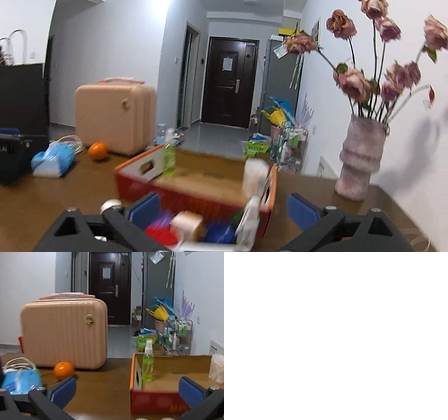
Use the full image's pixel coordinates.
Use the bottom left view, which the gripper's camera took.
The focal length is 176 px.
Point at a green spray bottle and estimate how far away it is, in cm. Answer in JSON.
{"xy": [147, 364], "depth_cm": 51.7}
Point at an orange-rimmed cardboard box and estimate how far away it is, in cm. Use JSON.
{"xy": [176, 373], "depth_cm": 57.0}
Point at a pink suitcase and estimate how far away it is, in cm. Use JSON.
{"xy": [63, 331], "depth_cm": 53.8}
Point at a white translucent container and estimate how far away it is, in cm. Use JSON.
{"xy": [220, 368], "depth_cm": 48.0}
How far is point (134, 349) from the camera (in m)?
3.067
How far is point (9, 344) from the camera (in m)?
2.740
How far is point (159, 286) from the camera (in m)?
3.015
